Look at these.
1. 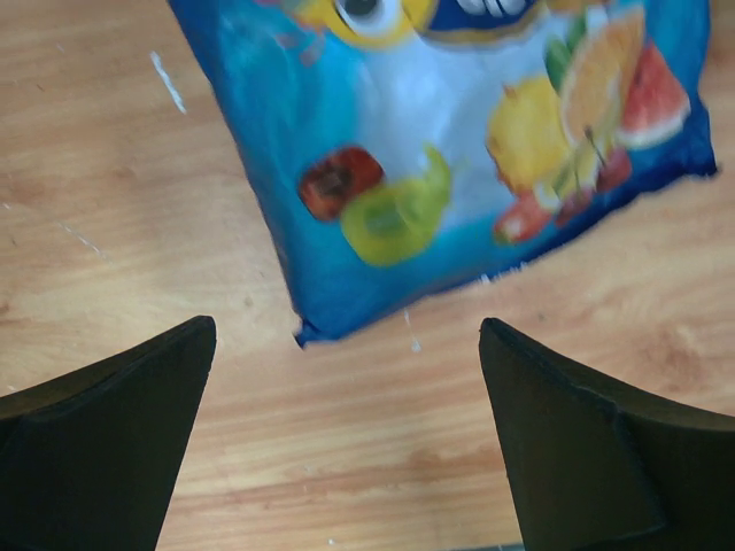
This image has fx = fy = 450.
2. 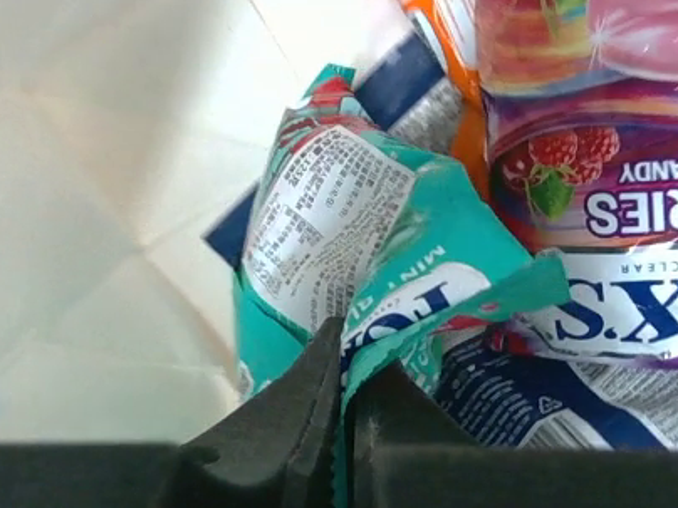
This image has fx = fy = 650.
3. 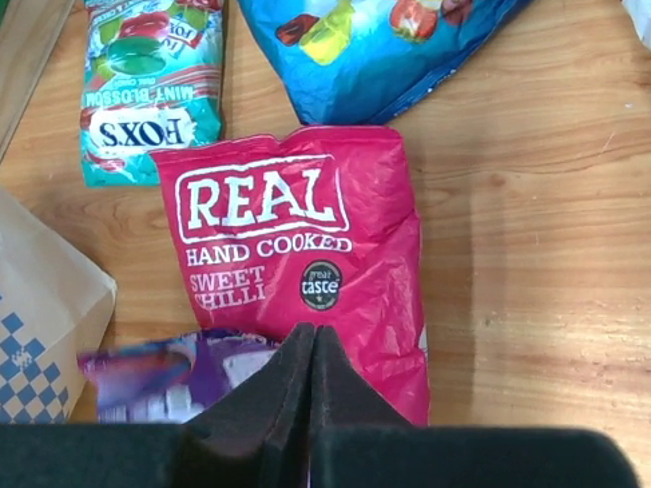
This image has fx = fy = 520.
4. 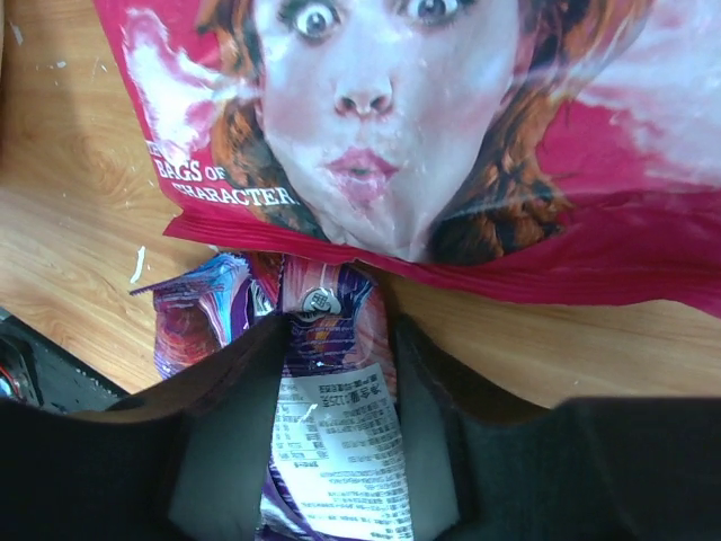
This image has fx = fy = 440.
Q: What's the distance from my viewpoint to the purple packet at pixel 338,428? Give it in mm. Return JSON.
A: {"estimate_mm": 136}
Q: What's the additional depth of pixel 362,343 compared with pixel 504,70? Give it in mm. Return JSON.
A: {"estimate_mm": 57}
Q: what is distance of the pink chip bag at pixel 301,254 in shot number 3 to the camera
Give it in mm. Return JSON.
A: {"estimate_mm": 322}
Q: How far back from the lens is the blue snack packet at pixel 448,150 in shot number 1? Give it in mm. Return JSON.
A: {"estimate_mm": 142}
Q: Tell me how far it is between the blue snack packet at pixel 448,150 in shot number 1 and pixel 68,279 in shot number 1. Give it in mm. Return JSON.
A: {"estimate_mm": 203}
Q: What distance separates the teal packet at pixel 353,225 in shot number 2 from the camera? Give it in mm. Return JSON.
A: {"estimate_mm": 151}
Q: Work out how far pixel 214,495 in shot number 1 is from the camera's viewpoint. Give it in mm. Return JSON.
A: {"estimate_mm": 270}
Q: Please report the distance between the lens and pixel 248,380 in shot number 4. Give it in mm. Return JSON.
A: {"estimate_mm": 88}
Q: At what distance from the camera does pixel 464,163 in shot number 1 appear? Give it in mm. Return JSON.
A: {"estimate_mm": 146}
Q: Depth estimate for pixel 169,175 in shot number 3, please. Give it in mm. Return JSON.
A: {"estimate_mm": 349}
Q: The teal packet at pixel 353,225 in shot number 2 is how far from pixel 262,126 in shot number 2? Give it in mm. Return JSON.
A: {"estimate_mm": 156}
